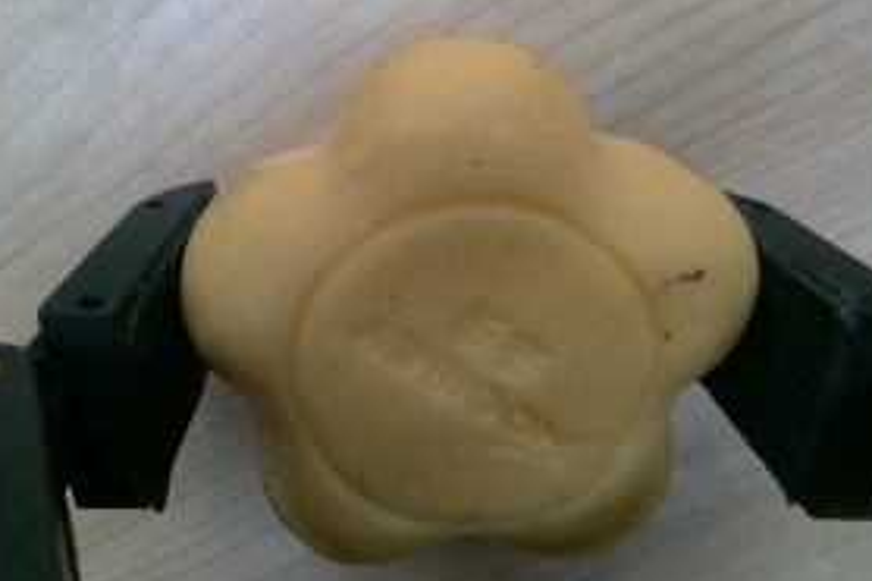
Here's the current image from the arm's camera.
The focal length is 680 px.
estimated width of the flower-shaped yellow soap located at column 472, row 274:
5 cm
